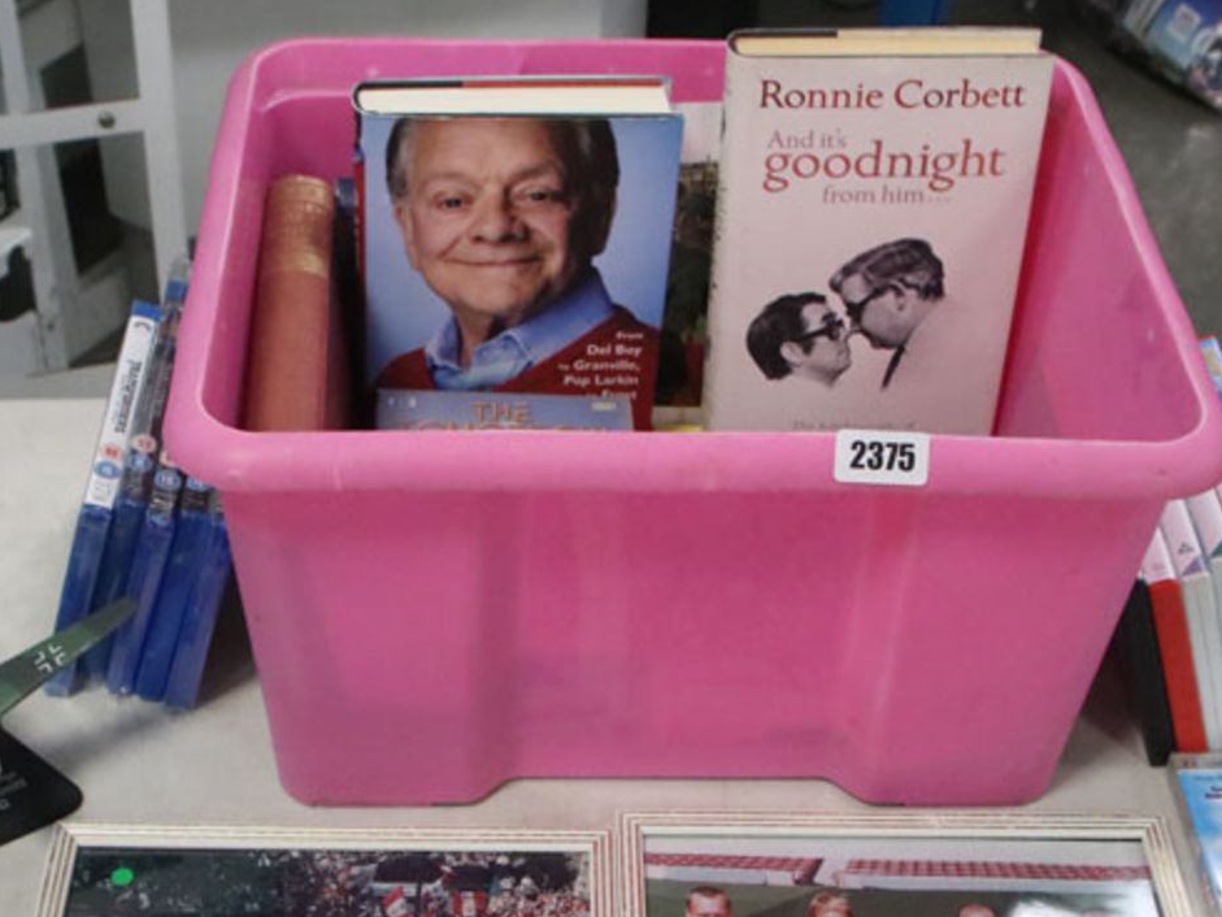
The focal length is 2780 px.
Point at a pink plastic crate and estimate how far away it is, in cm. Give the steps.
Position in the image: (691, 525)
Edge pixels: (175, 457), (1214, 481)
Size in the image = √((1214 - 175)² + (481 - 457)²) = 1039 px
Real size ≈ 43.2 cm
Distance from the camera = focal length × real size / size in the image = 2780 × 43.2 / 1039 = 115.6 cm
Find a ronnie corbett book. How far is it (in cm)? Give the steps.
Position in the image: (870, 226)
Edge pixels: (821, 425), (921, 31)
Size in the image = √((921 - 821)² + (425 - 31)²) = 406 px
Real size ≈ 17.8 cm
Distance from the camera = focal length × real size / size in the image = 2780 × 17.8 / 406 = 121.9 cm
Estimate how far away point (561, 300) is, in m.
1.227
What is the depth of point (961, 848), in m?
1.206
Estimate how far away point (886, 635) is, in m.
1.162
